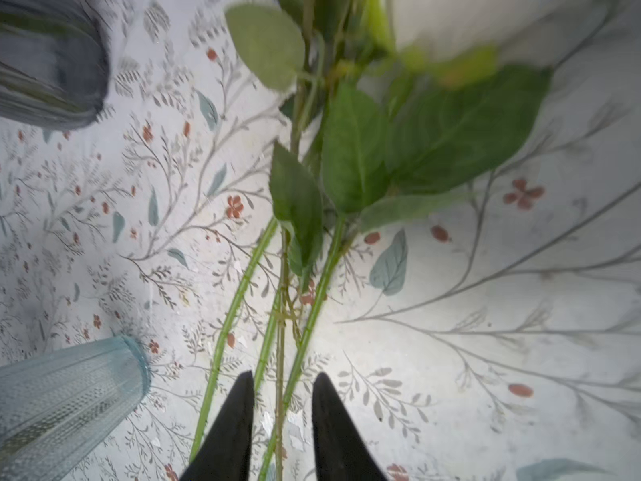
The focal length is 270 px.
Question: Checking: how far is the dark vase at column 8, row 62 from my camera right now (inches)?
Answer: 6.1

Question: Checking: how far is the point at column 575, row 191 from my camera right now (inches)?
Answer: 4.6

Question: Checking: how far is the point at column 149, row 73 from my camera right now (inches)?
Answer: 7.6

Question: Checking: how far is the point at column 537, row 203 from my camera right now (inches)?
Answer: 4.8

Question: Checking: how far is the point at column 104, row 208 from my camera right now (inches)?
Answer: 9.5

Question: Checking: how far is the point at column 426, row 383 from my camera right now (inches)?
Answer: 5.8

